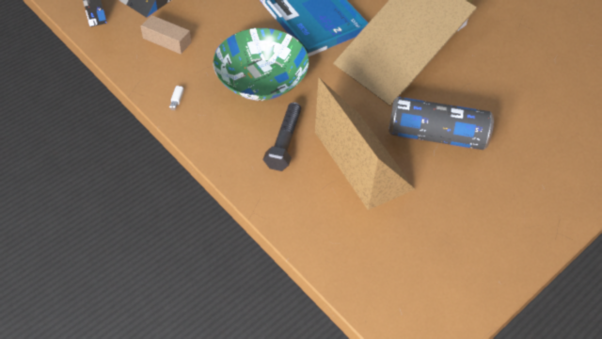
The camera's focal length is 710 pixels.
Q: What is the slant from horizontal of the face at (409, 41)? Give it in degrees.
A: 25
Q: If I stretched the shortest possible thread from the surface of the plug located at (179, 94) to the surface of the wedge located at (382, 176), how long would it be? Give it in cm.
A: 19.7
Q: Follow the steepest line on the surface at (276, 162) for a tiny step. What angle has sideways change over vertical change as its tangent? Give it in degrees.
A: 1
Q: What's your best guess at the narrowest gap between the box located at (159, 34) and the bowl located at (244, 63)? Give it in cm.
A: 6.6
